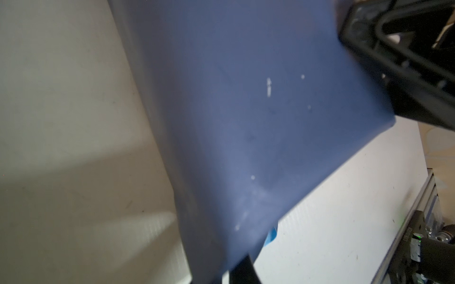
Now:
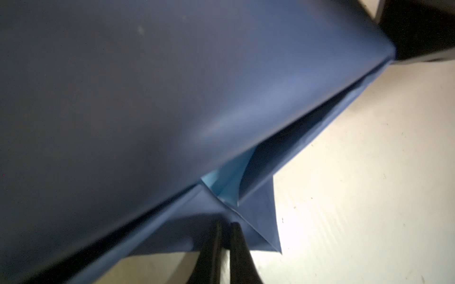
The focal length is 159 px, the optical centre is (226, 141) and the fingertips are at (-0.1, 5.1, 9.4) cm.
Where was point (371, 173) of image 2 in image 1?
[341, 182]
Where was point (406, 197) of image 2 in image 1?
[358, 201]
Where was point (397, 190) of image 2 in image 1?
[354, 196]
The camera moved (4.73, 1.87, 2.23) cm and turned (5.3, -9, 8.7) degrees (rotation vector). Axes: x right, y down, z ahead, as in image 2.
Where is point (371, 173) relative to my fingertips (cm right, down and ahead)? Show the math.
Same point in image 1: (341, 182)
Lens distortion: small
With the camera's turn undone = (341, 182) rotated by (-5.3, 9, -8.7) degrees = (396, 182)
Parallax in x = 396 - 371 = 25 px
Pixels from centre = 396 - 226 = 170 px
Depth = (focal length * move right - pixels from centre * move ahead) / parallax = (159 * 4.73 - 170 * 2.23) / 25 = (752.07 - 379.1) / 25 = 372.97 / 25 = 14.9 cm
Right of the camera ~ 13.6 cm
Down from the camera ~ 2.8 cm
From the fingertips = (right, down, depth) - fingertips = (13.6, 2.8, 14.9) - (-0.1, 5.1, 9.4) = (13.7, -2.3, 5.5) cm
Between the fingers? no
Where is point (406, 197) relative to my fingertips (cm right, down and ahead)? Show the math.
Same point in image 1: (358, 201)
Lens distortion: small
With the camera's turn undone = (358, 201) rotated by (-5.3, 9, -8.7) degrees = (425, 203)
Parallax in x = 425 - 406 = 19 px
Pixels from centre = 425 - 226 = 199 px
Depth = (focal length * move right - pixels from centre * move ahead) / parallax = (159 * 4.73 - 199 * 2.23) / 19 = (752.07 - 443.77) / 19 = 308.3 / 19 = 16.2 cm
Right of the camera ~ 18.5 cm
Down from the camera ~ 5.3 cm
From the fingertips = (right, down, depth) - fingertips = (18.5, 5.3, 16.2) - (-0.1, 5.1, 9.4) = (18.6, 0.2, 6.8) cm
Between the fingers? no
